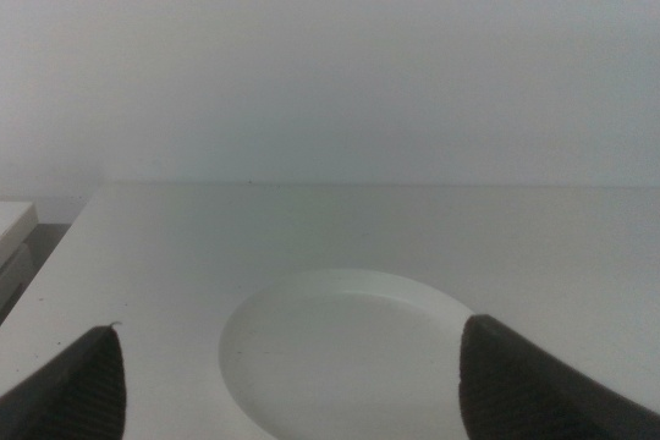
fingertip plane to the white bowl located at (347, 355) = 21.7 centimetres
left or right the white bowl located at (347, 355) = right
